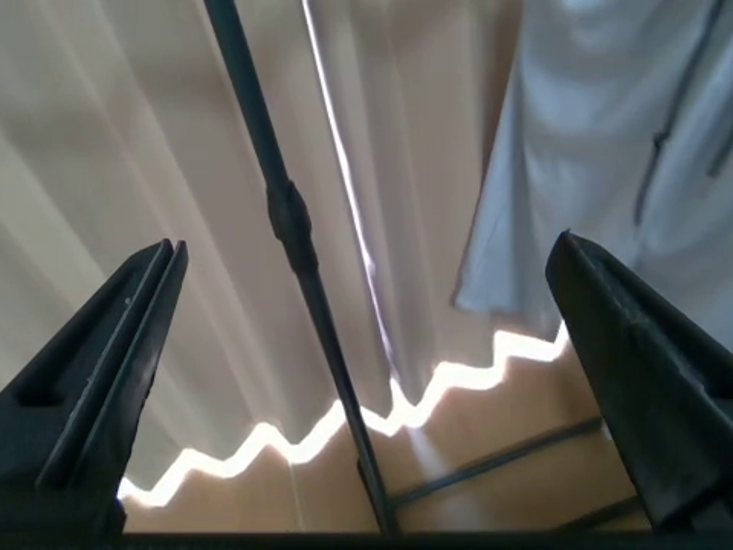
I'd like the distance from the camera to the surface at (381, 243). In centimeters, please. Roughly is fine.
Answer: 79 cm
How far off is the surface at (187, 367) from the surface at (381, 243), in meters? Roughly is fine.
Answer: 0.40 m
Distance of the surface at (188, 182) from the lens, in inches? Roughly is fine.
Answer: 25 in
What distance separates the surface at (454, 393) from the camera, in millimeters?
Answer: 1122 mm
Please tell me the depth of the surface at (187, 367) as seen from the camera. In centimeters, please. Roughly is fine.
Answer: 85 cm
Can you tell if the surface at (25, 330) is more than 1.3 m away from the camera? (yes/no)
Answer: No
